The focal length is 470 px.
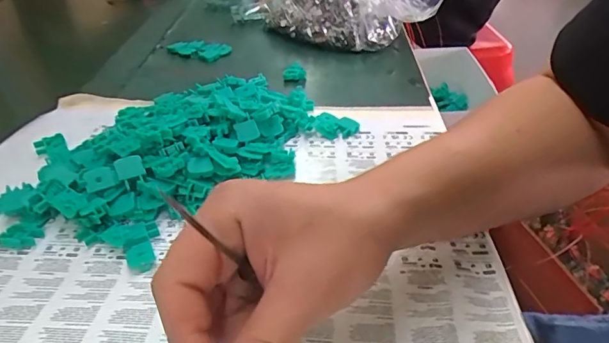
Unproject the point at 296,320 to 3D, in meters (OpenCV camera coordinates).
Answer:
(-0.003, 0.058, 0.184)

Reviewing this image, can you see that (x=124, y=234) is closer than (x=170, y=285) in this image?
No

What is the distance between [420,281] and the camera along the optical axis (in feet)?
0.973

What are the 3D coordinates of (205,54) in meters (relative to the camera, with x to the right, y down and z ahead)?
(-0.129, -0.153, 0.611)

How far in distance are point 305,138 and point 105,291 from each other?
8.64 inches

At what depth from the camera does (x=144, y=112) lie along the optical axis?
18.23 inches

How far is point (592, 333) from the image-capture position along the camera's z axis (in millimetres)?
364

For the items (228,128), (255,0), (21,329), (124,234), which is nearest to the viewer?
(21,329)

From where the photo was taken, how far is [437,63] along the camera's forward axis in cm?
91.6

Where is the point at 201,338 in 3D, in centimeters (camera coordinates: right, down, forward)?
(-4.0, 6.5, 18.2)

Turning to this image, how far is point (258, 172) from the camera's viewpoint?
0.386 m

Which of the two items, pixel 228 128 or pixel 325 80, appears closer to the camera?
pixel 228 128

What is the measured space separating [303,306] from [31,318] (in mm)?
188

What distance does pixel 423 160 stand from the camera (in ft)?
0.865

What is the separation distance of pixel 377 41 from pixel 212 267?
1.584ft

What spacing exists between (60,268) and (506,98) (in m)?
0.329

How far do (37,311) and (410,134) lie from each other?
1.081ft

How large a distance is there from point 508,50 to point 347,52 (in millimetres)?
796

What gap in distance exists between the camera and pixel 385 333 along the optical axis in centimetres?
27.1

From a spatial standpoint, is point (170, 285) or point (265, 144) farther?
point (265, 144)

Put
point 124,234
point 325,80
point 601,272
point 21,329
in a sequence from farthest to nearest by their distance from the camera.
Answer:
1. point 601,272
2. point 325,80
3. point 124,234
4. point 21,329

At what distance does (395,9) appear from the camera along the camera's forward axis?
0.604 m

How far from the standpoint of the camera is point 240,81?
0.468 meters
